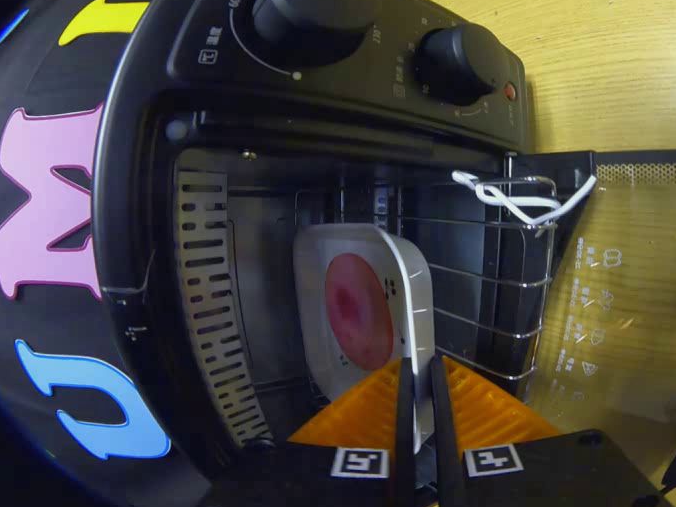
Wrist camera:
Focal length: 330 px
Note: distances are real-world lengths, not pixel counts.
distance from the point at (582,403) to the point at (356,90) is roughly 224 mm
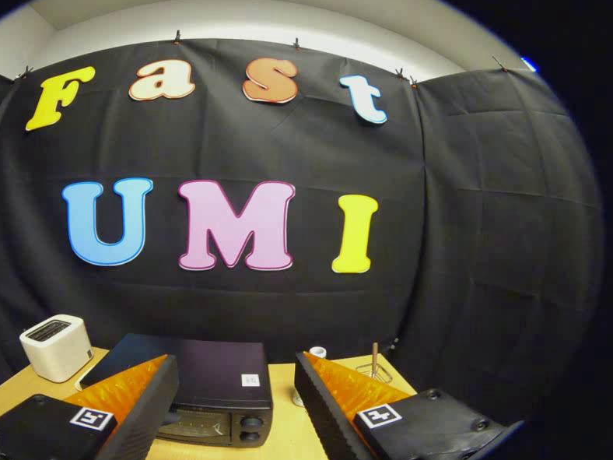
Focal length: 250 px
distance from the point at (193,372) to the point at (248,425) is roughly 152 mm
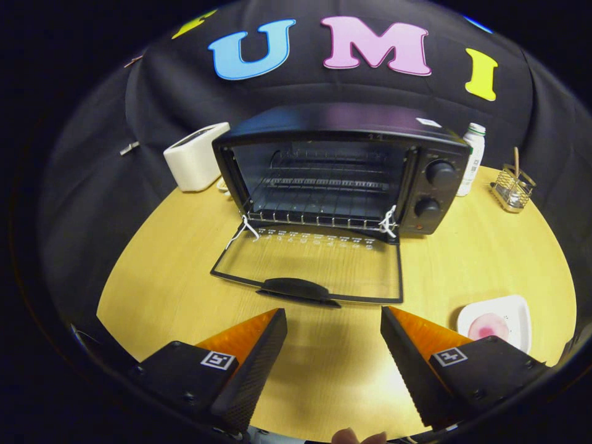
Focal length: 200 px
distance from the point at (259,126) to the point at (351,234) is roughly 246 mm
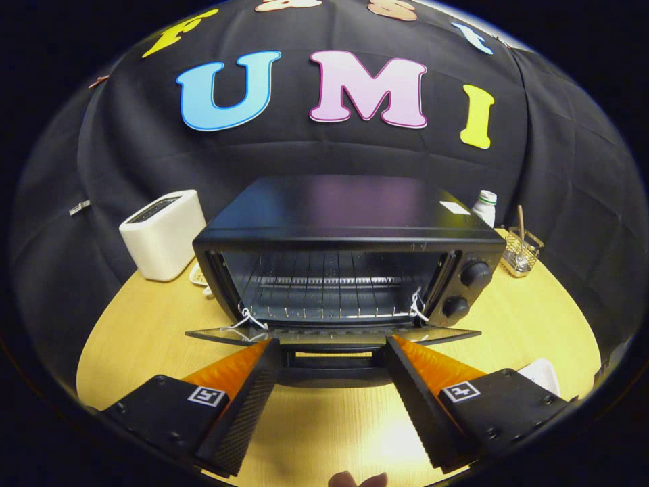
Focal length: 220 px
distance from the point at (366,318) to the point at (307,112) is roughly 614 mm
